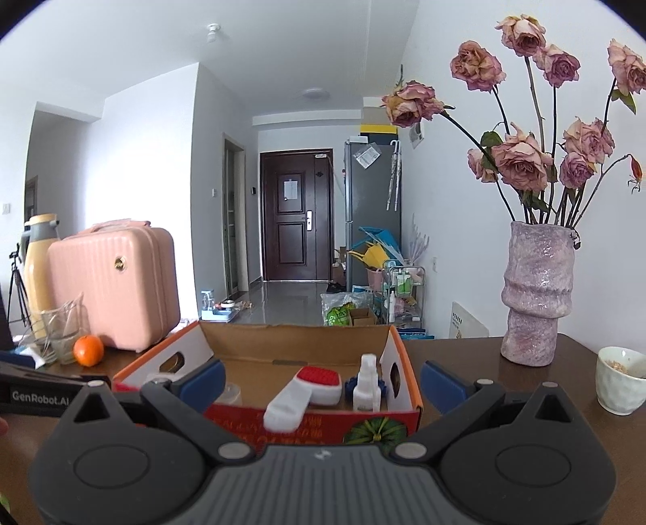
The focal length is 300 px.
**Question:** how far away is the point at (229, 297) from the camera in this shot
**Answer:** 12.1 feet

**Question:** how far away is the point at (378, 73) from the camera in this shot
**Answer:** 8.2 feet

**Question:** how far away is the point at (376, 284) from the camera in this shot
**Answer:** 8.5 feet

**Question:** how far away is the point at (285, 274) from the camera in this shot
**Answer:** 16.0 feet

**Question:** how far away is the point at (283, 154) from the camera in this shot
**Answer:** 14.6 feet

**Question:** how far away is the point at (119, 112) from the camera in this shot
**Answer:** 7.6 feet

